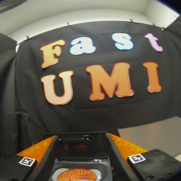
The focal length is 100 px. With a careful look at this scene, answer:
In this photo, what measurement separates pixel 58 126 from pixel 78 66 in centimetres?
66.8

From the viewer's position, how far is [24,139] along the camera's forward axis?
66.9 centimetres

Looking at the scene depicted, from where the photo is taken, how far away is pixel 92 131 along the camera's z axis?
769mm

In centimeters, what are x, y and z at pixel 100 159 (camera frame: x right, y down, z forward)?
(7.2, 46.2, 43.0)

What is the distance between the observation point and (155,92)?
30.79 inches

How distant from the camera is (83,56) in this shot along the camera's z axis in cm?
87.9

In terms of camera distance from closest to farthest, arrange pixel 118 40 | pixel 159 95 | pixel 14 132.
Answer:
pixel 14 132 → pixel 159 95 → pixel 118 40

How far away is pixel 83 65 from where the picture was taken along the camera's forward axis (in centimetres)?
85.2

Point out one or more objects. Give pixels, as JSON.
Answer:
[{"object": "grey tabletop", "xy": [162, 135]}, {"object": "small washer", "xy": [78, 176]}]

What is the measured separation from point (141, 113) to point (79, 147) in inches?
24.08

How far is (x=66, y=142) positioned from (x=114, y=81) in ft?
2.057

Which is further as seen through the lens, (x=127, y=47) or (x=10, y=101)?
(x=127, y=47)

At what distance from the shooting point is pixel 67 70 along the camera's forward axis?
0.857m

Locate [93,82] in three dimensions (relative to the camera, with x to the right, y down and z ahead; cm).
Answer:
(2.4, -7.3, 80.8)

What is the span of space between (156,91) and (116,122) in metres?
0.514

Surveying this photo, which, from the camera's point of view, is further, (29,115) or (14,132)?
(29,115)

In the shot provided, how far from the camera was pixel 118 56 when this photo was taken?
0.847m

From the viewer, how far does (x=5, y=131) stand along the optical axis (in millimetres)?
532
